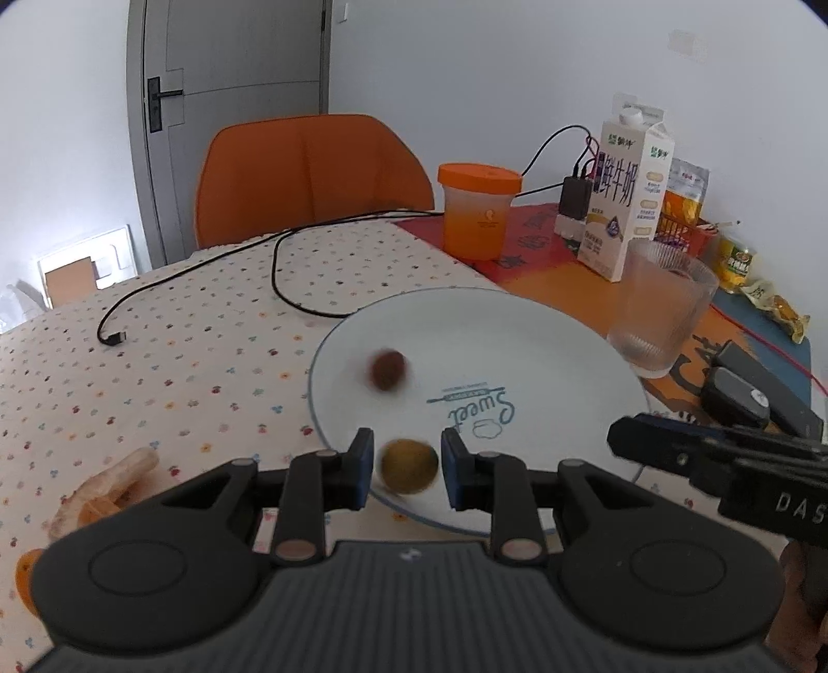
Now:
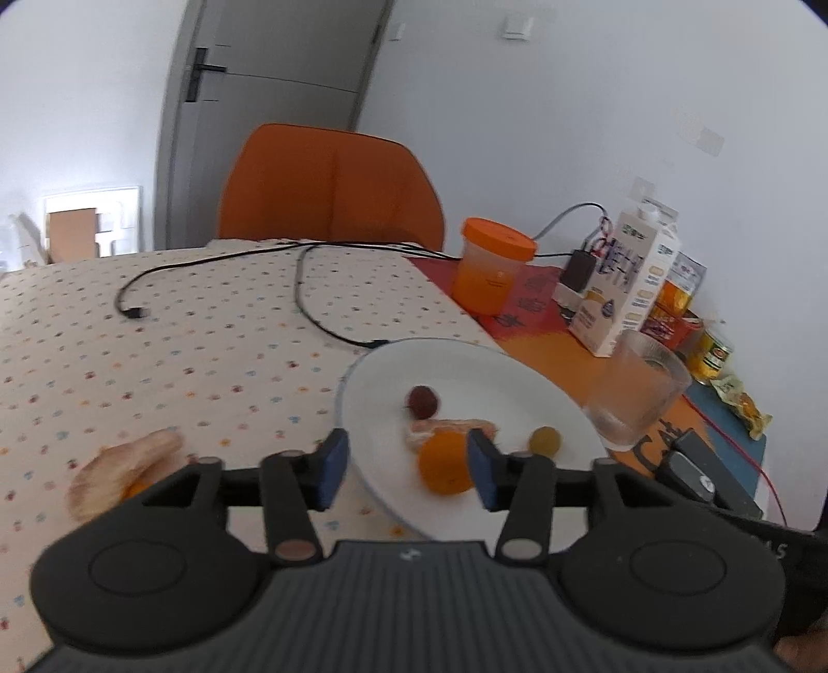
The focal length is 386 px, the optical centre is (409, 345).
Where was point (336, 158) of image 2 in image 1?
[303, 143]
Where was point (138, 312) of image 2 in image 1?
[119, 337]
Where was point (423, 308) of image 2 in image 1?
[413, 267]
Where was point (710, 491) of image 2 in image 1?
[764, 405]
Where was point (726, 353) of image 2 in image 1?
[749, 256]
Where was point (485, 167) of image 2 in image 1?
[462, 120]
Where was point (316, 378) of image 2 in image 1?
[299, 361]
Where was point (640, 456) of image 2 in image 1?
[680, 379]
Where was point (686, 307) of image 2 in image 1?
[697, 215]
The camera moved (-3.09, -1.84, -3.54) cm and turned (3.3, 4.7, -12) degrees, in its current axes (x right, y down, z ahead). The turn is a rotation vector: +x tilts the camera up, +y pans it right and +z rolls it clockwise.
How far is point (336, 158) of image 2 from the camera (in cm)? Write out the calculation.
Match in image 1: (303, 143)
Lens distortion: too large to triangulate
Depth by eye ≈ 71.1 cm
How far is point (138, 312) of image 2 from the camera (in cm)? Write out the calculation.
Match in image 1: (119, 337)
Lens distortion: too large to triangulate
Depth by eye ≈ 29.3 cm
